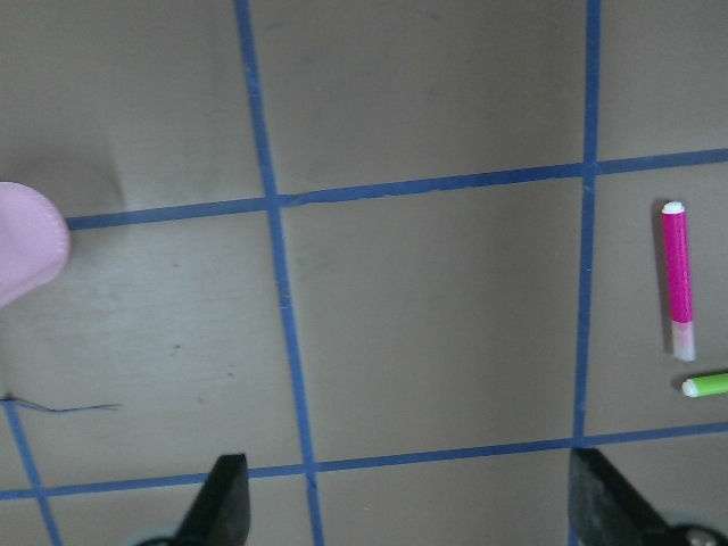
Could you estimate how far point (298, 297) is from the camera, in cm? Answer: 42.2
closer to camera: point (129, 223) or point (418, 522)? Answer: point (129, 223)
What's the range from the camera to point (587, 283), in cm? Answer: 42.1
